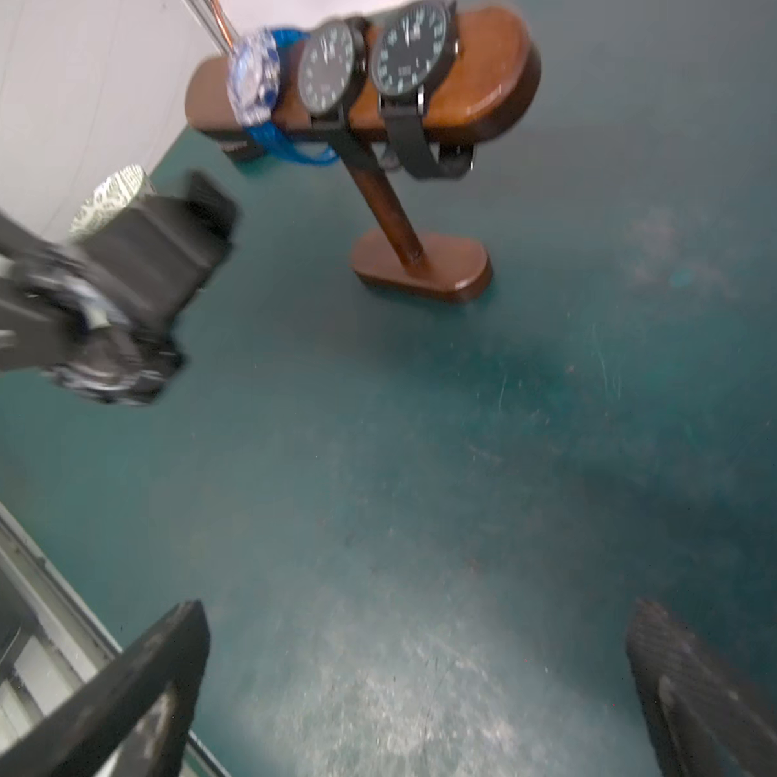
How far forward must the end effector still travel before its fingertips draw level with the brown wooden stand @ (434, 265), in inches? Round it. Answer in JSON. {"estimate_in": 10}
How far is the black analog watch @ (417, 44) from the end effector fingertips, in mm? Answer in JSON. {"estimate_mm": 193}
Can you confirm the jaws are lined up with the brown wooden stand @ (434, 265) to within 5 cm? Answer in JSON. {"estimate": true}
